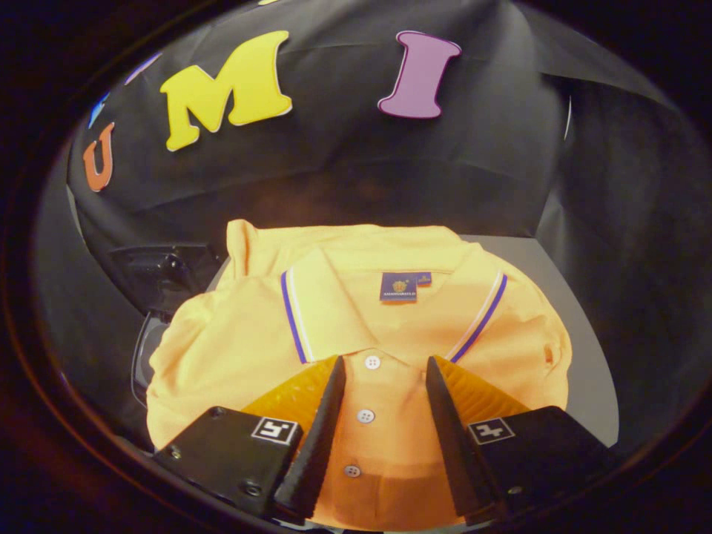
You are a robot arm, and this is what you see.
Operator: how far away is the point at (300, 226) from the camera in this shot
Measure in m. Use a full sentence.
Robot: The point at (300, 226) sits 0.633 m from the camera.
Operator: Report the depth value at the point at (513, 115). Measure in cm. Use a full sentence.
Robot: The range from the camera to the point at (513, 115) is 32.6 cm.
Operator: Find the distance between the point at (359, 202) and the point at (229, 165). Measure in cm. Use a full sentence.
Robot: The distance separating the point at (359, 202) and the point at (229, 165) is roughly 35.6 cm.
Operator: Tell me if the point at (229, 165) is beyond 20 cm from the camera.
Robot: Yes.
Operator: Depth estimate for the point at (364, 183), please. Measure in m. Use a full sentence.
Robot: Seen from the camera, the point at (364, 183) lies at a depth of 0.540 m.
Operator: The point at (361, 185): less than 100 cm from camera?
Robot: Yes.
